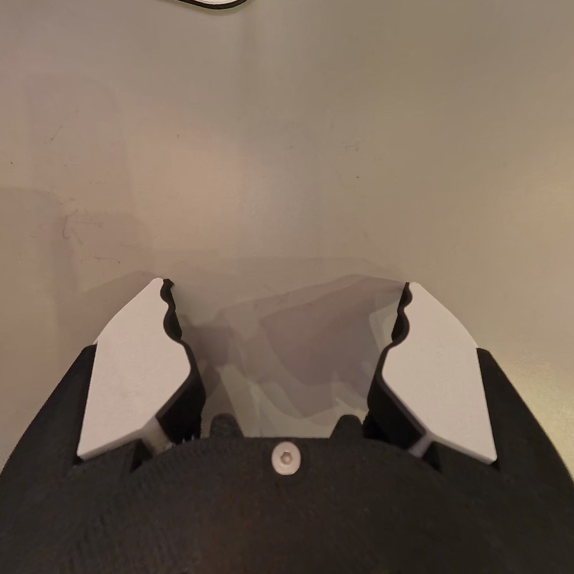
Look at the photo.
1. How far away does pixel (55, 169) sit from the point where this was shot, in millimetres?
149 mm
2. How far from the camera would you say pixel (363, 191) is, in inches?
5.8 in
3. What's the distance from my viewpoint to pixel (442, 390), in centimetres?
6.8 cm
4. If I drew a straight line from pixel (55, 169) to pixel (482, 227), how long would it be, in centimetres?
25.9 cm
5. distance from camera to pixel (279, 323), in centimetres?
13.6 cm
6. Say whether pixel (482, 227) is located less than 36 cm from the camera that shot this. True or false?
true
